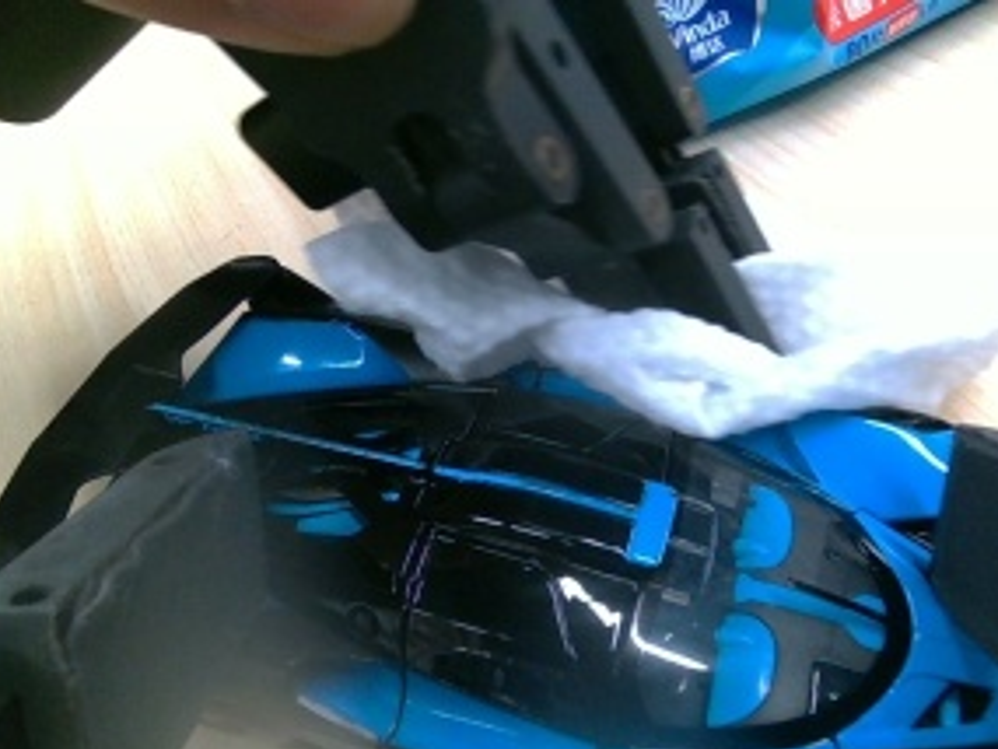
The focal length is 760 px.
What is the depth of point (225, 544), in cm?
7.6
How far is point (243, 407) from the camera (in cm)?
10.6
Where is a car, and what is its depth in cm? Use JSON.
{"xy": [607, 628], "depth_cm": 8.8}
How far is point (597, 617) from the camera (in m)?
0.09
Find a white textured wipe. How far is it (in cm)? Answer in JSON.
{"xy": [870, 358], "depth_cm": 10.8}
